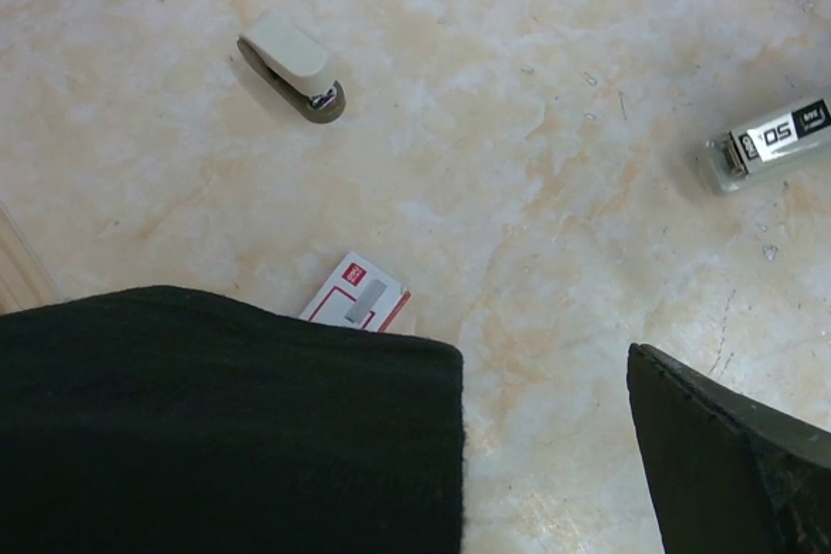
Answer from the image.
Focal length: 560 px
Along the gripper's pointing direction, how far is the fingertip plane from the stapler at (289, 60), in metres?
That'd be 0.193 metres.
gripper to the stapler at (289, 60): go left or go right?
The stapler at (289, 60)? left.
